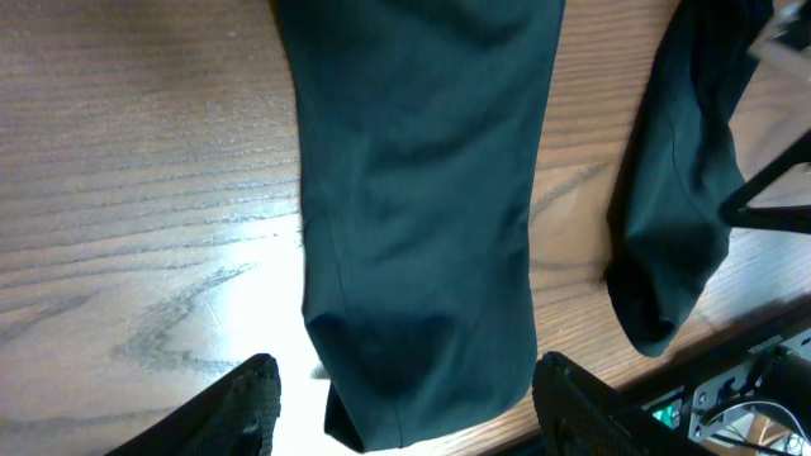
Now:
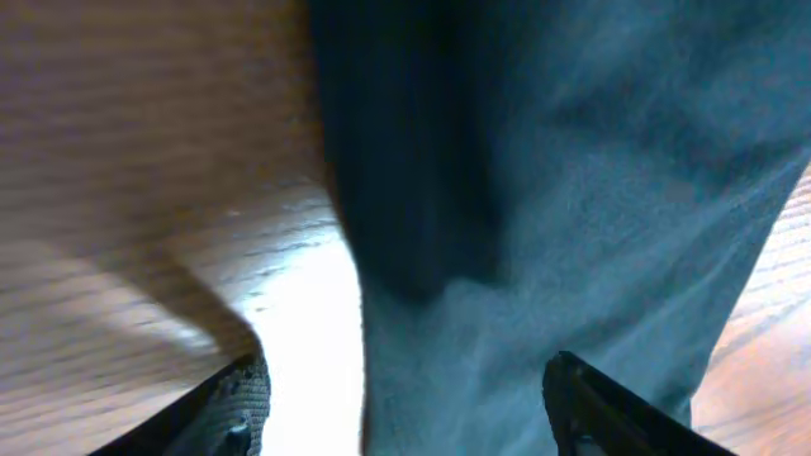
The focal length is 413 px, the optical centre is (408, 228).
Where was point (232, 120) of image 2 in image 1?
out of view
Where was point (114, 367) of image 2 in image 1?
[169, 113]
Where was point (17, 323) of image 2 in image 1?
[130, 78]
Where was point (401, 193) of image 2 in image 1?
[308, 31]
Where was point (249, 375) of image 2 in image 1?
on the gripper
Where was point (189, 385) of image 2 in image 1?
[204, 134]
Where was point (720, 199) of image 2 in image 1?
[498, 63]
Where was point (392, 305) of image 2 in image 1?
[309, 97]
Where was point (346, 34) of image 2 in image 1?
out of view
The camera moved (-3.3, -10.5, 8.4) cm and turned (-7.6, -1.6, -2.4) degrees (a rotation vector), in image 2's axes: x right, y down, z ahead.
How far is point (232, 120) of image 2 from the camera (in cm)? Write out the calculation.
Match in image 1: out of view, so can't triangulate
Depth ≈ 7.3 cm
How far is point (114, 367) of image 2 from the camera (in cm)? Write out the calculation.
Match in image 1: (169, 113)
Lens distortion: small
With the camera's turn undone = (169, 113) rotated by (7.6, 1.6, 2.4) degrees = (179, 43)
Shift in y = 43 - 367 = -324 px
Pixels from centre = 43 - 228 = -185 px
Depth = (focal length · move down - pixels from centre · move ahead) / shift = (413 · (-10.5) - (-185) · 8.4) / (-324) = (-4336.5 - (-1554)) / (-324) = -2782.5 / (-324) = 8.6 cm
